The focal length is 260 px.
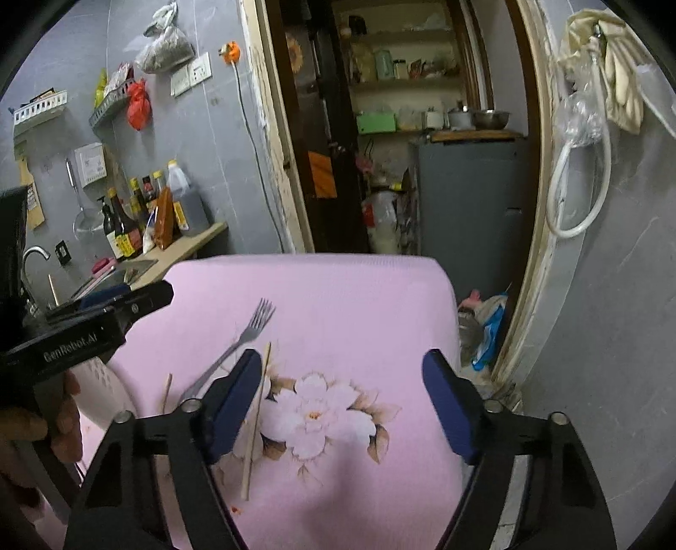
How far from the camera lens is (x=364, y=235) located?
1564 millimetres

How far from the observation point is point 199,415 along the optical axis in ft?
0.21

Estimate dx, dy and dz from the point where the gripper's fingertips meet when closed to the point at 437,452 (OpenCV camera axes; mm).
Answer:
(75, 93, 32)

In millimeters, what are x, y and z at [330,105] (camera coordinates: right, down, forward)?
(-52, -983, 1169)

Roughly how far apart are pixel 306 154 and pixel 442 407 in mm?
779

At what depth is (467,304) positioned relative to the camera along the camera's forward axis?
1068 millimetres

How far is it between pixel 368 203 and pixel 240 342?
1.38 m

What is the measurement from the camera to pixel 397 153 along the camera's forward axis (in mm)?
1666

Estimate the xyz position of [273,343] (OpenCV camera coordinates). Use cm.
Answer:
(-8.0, 6.9, 30.0)

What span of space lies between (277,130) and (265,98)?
0.333ft

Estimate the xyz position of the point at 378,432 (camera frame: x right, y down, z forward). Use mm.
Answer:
(32, 120, 187)

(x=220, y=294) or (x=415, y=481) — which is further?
(x=220, y=294)

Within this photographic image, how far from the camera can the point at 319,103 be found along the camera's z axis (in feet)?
3.80

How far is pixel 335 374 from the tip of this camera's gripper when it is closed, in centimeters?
13.2

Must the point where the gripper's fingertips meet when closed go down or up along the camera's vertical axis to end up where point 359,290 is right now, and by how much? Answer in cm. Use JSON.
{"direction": "up", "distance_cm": 3.0}

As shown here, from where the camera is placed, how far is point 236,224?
75.8 centimetres

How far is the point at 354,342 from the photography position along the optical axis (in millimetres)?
280

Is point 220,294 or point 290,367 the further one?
point 220,294

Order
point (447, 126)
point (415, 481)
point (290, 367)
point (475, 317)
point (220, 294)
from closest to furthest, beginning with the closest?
point (415, 481), point (290, 367), point (220, 294), point (475, 317), point (447, 126)

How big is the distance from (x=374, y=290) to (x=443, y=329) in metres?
0.11

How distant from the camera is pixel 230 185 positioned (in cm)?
68.2

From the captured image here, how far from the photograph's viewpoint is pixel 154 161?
26.86 inches

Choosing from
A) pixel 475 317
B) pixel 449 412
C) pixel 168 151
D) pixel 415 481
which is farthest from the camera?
pixel 475 317

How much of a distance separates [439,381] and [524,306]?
2.616 feet

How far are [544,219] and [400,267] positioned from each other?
0.49 m

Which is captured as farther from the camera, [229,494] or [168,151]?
[168,151]

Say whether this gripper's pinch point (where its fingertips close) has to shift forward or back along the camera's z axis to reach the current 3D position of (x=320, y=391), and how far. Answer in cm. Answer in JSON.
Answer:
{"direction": "forward", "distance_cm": 10.7}
